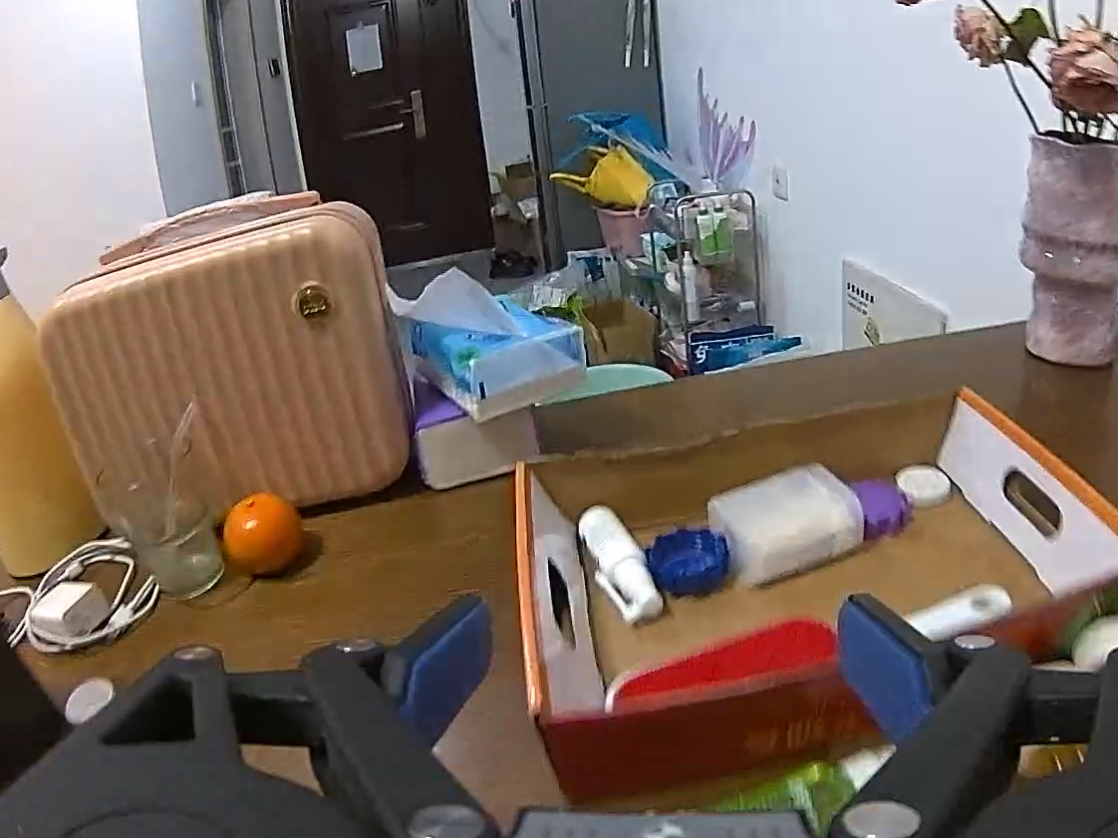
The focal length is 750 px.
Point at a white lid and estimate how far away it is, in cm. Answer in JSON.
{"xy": [924, 484], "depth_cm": 53.3}
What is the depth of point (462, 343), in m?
0.562
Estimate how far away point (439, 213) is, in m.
4.575
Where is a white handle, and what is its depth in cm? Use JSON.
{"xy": [964, 612], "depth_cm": 33.9}
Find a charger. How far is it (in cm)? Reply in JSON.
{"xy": [69, 608], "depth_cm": 41.9}
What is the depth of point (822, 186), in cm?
175.9
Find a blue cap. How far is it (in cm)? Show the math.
Position in the image: (689, 557)
Edge pixels: (647, 569), (731, 555)
Size in the image = sqrt((731 - 647)^2 + (569 - 555)^2) = 85 px
Physical size ≈ 5.3 cm
Distance from the camera = focal length * physical size / size in the image = 750 * 5.3 / 85 = 46.8 cm
